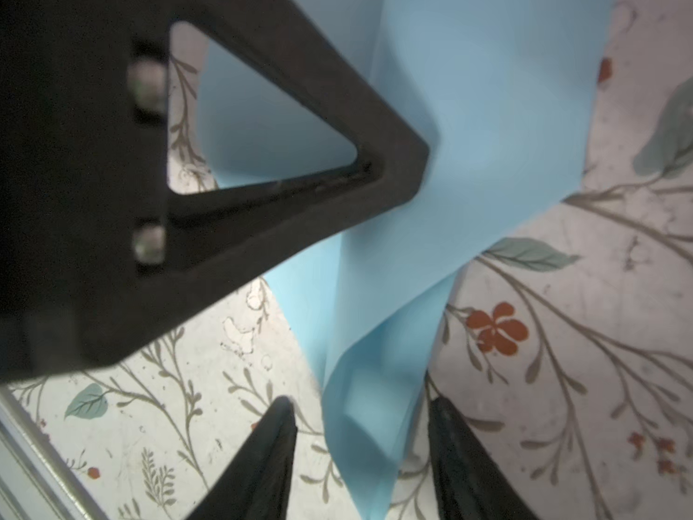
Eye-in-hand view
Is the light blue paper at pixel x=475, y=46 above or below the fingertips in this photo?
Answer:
above
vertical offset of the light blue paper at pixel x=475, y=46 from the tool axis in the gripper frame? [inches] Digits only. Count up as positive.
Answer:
3.7
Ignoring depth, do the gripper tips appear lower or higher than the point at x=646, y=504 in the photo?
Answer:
higher
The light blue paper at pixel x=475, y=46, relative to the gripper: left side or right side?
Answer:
right
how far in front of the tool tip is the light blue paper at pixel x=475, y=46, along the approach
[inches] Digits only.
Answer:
1.4
